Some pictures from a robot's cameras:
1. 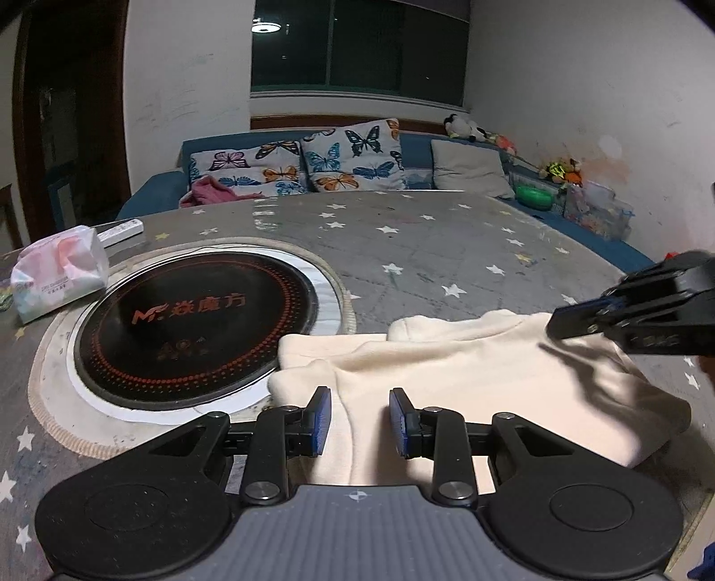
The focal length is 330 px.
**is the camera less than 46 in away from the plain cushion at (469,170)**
no

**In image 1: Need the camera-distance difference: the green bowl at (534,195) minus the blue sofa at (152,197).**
32.1 in

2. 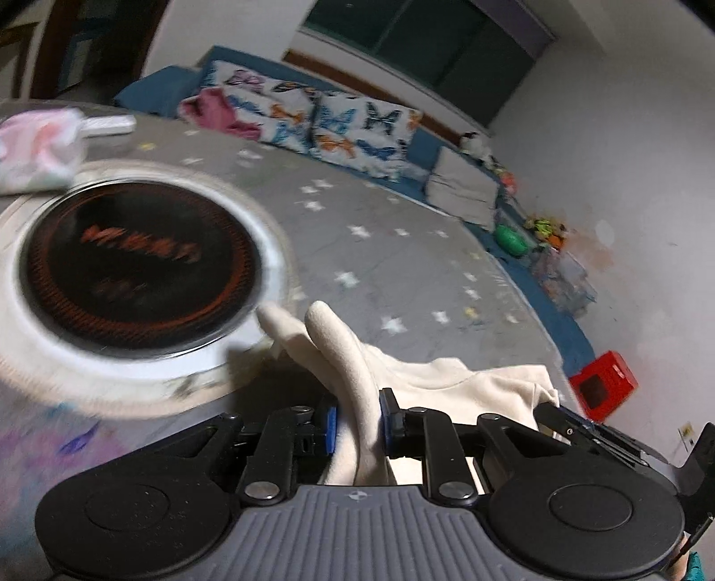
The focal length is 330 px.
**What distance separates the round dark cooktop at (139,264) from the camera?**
9.0 in

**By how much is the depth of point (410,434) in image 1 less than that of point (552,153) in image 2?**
80.5 in

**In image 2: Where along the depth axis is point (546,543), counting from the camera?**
1.5 in

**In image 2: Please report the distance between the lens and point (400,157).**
72.9 in

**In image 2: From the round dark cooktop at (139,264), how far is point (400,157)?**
75.3 in

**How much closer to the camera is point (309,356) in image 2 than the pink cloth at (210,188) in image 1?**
47.3 in

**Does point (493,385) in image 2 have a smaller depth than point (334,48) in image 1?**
yes

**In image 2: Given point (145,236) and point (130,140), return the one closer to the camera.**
point (145,236)

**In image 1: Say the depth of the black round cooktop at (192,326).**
10.1 in

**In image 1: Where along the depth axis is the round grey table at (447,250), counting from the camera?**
15.9 in

